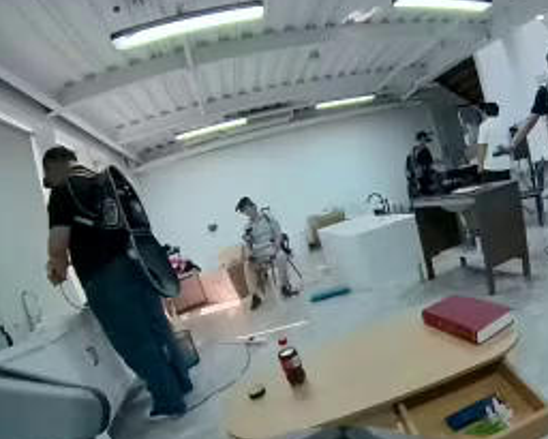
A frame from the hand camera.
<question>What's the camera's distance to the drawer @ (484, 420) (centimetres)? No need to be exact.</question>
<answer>60 centimetres</answer>
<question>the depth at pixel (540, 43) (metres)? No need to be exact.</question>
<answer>3.50 metres</answer>
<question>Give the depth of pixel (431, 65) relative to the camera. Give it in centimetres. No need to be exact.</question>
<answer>514 centimetres</answer>
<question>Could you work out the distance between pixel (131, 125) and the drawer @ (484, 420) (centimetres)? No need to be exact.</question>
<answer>562 centimetres</answer>
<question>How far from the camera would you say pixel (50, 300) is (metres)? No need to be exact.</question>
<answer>2.43 metres</answer>
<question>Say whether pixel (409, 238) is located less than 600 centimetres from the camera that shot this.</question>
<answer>yes</answer>
